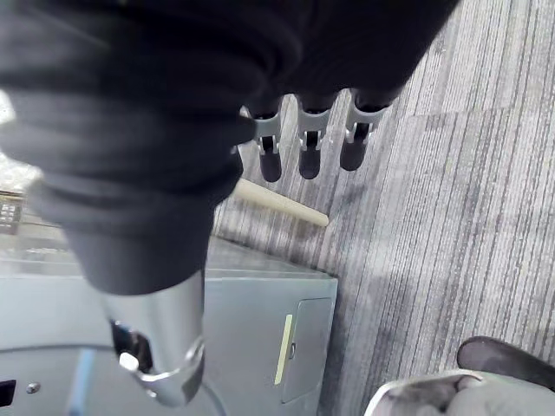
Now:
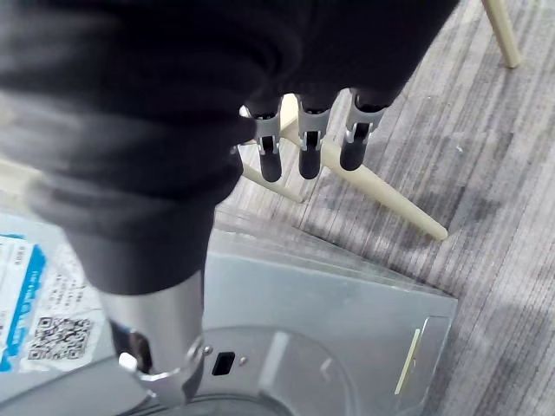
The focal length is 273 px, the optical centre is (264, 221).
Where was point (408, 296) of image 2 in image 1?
[268, 285]
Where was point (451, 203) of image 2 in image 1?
[329, 191]
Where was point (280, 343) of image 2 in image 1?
[89, 359]
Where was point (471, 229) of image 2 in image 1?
[345, 212]
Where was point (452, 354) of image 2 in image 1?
[342, 332]
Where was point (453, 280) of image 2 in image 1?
[337, 262]
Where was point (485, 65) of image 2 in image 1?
hidden
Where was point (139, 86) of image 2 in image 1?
on the gripper
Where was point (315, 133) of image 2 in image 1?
on the gripper
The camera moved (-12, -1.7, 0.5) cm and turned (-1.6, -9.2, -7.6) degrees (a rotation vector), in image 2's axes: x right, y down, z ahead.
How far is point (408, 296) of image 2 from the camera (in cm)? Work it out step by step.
Same point in image 1: (268, 285)
Lens distortion: small
Corrected for the turn = (268, 285) rotated by (1.6, 9.2, 7.6) degrees = (304, 281)
Parallax in x = 304 − 408 = -104 px
Pixels from centre = 304 − 264 = 40 px
Depth = (focal length × move right − pixels from centre × move ahead) ÷ parallax = (273 × (-12) − 40 × 0.5) ÷ (-104) = (-3276 − 20) ÷ (-104) = -3296 ÷ (-104) = 31.7 cm
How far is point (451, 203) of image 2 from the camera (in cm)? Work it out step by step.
Same point in image 1: (329, 191)
Lens distortion: small
Corrected for the turn = (329, 191) rotated by (1.6, 9.2, 7.6) degrees = (382, 194)
Parallax in x = 382 − 451 = -69 px
Pixels from centre = 382 − 264 = 118 px
Depth = (focal length × move right − pixels from centre × move ahead) ÷ parallax = (273 × (-12) − 118 × 0.5) ÷ (-69) = (-3276 − 59) ÷ (-69) = -3335 ÷ (-69) = 48.3 cm
